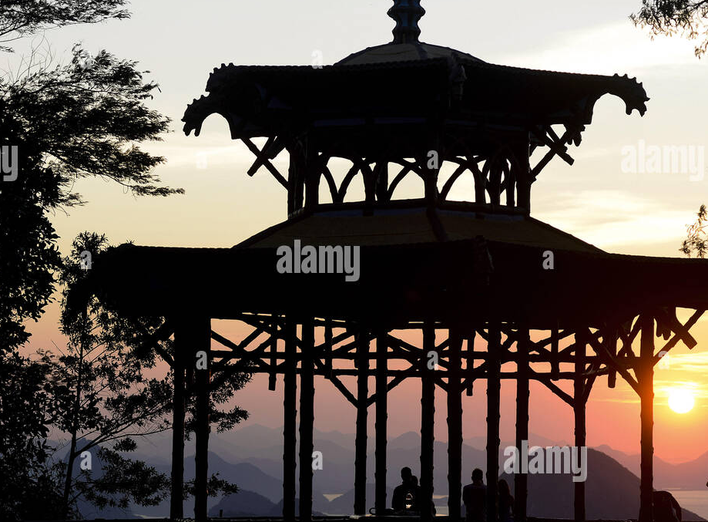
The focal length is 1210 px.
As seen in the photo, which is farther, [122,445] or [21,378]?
[122,445]

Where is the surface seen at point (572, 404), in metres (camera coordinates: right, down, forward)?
(4.58, 3.00, 25.37)

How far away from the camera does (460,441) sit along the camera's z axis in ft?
61.3

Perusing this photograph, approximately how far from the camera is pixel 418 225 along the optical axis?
21603 mm

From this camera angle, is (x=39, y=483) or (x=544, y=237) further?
(x=39, y=483)

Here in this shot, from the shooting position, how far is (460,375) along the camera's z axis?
744 inches

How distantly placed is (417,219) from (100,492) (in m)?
28.1

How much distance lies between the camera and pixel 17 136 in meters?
26.7

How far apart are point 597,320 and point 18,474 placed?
1650 centimetres

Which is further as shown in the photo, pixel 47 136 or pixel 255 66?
pixel 47 136

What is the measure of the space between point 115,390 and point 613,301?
27667mm

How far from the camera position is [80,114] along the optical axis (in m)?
35.7

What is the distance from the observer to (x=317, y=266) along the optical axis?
65.5 ft

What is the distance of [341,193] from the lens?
23.9 meters

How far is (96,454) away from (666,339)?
2953cm

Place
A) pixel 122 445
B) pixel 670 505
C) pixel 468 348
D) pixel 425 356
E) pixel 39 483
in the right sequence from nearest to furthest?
pixel 425 356 → pixel 670 505 → pixel 468 348 → pixel 39 483 → pixel 122 445

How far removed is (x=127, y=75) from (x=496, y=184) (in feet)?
53.9

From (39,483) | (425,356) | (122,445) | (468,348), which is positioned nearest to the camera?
(425,356)

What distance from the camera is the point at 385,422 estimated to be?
87.0ft

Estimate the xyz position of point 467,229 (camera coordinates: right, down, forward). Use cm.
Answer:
(203, -56, 2177)

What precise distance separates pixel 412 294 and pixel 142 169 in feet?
62.3

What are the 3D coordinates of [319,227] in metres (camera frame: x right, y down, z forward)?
(-0.63, -0.62, 22.11)

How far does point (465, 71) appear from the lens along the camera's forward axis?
21.6 m
